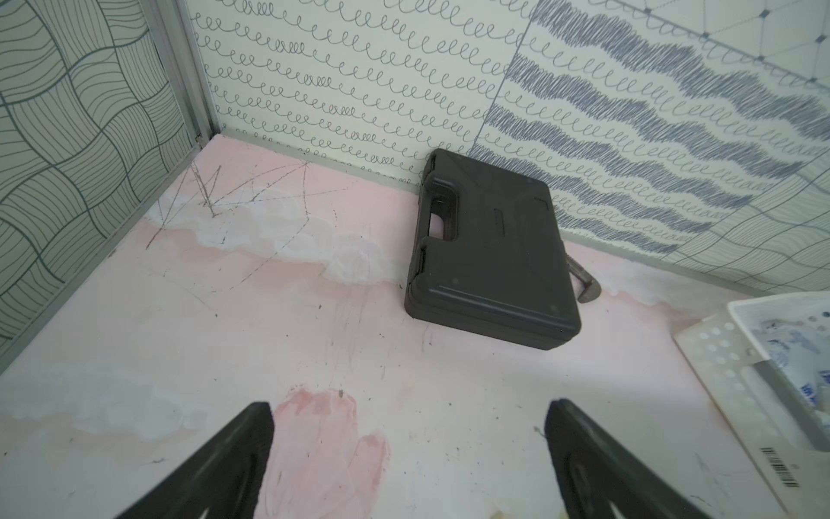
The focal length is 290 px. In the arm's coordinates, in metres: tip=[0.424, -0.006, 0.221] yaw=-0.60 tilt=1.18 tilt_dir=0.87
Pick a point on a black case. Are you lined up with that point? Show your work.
Black case: at (488, 282)
Going straight down, the gripper lands at: (353, 474)
Gap right in the picture ≈ 0.116 m
Gap up in the picture ≈ 0.152 m
Picture right, in the arm's axes = (cos(yaw), sin(yaw)) = (cos(-0.60), sin(-0.60)) = (0.825, -0.565)
Picture up, in the arm's axes = (-sin(yaw), cos(yaw)) = (0.565, 0.825)
Move = gap right × picture right + gap up × picture up = 0.116 × (0.825, -0.565) + 0.152 × (0.565, 0.825) = (0.182, 0.060) m
Target = tip + move = (0.424, -0.006) + (0.182, 0.060) = (0.606, 0.054) m
Length of the move = √(0.182² + 0.060²) = 0.192 m
Lined up (within 0.02 m)? 0.192 ≥ 0.02, so no
